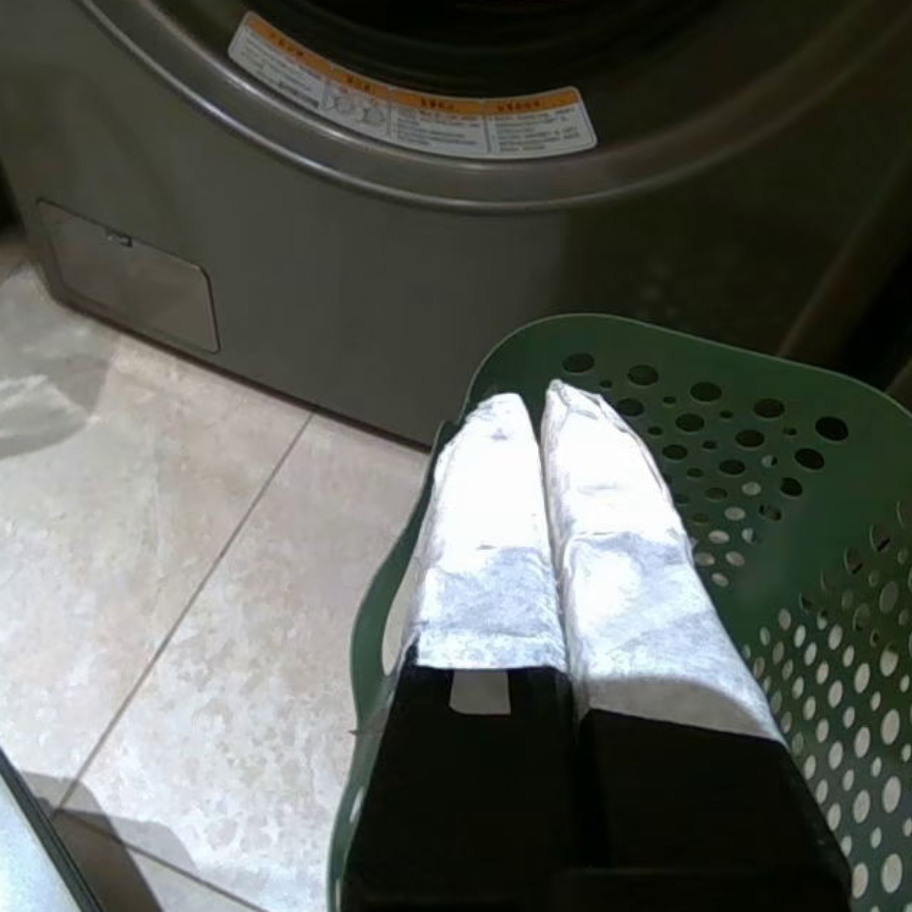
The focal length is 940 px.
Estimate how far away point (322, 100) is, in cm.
62.0
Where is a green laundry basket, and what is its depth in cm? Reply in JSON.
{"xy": [805, 471], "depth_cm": 59.9}
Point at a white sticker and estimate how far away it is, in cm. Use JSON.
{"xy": [465, 127], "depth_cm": 59.7}
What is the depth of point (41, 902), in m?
0.415
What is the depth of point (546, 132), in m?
0.577
